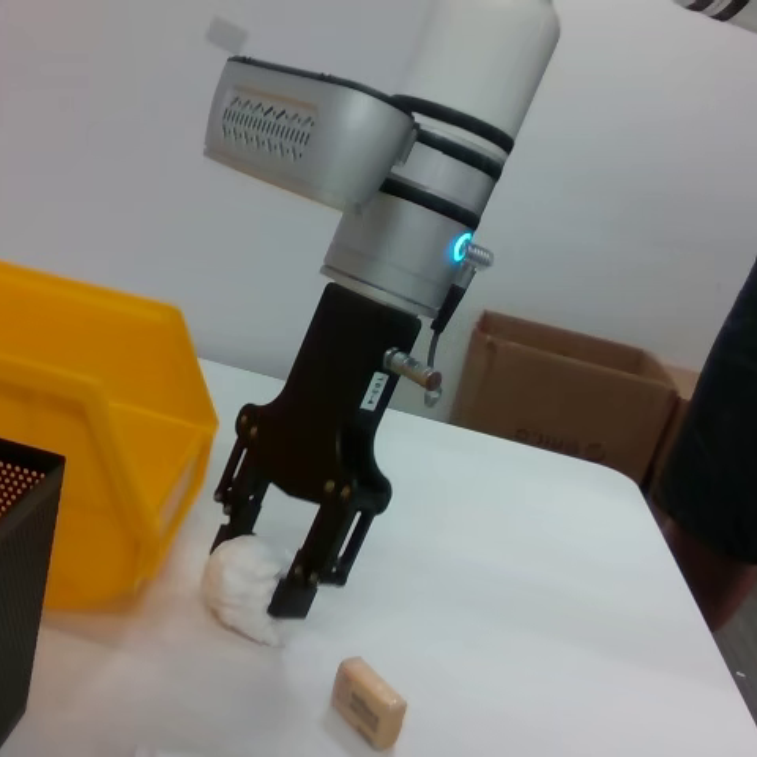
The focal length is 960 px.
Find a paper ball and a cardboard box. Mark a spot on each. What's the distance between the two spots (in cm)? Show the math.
Paper ball: at (235, 593), depth: about 45.7 cm
Cardboard box: at (559, 395), depth: about 255.5 cm
Difference in the image plane: about 82.8 cm
Depth difference = 255.5 - 45.7 = 209.8 cm
Total distance = sqrt(difference in the image plane^2 + depth difference^2) = sqrt(82.8^2 + 209.8^2) = 225.5 cm
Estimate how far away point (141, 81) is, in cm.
82.3
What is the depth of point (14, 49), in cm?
83.0
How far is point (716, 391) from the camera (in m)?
1.335
